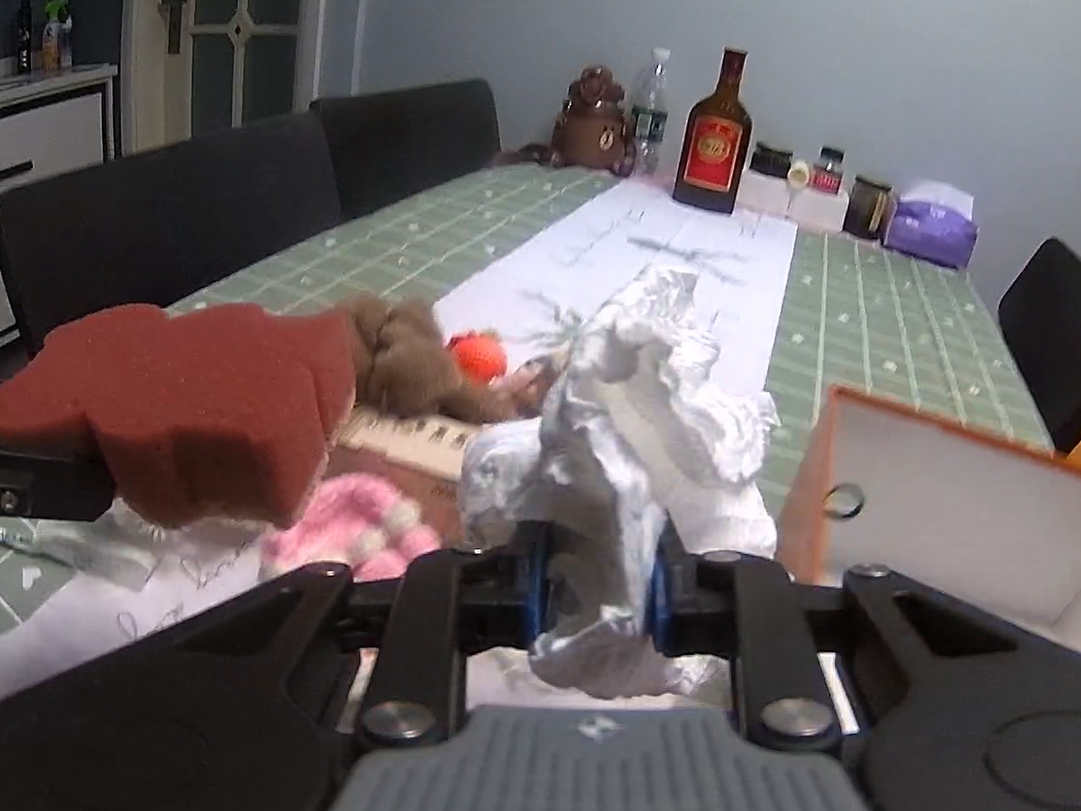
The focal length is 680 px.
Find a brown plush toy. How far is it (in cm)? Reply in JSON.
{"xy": [420, 357], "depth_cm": 31.7}
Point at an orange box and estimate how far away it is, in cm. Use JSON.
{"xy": [1000, 520], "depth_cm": 33.2}
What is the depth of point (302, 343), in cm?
17.6
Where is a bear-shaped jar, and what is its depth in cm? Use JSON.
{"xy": [596, 123], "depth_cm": 108.7}
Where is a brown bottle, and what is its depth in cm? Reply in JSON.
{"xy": [711, 140], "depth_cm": 96.8}
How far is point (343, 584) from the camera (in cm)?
8.7
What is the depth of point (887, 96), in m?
1.00
